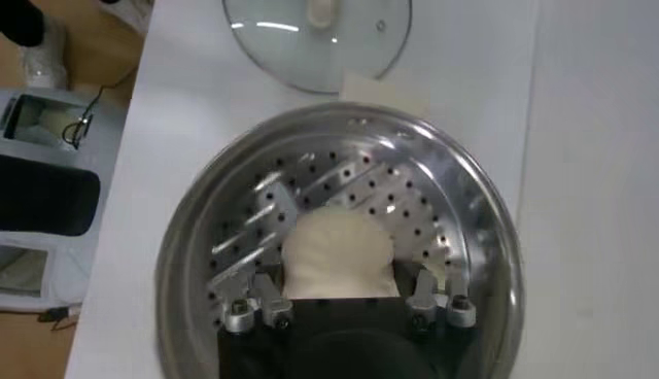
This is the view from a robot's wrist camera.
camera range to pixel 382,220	34.3 cm.
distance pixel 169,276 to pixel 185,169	24.3 cm.
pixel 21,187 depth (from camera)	74.0 cm.
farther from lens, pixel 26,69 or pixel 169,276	Pixel 26,69.
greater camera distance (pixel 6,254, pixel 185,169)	Pixel 6,254.
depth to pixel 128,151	44.4 cm.
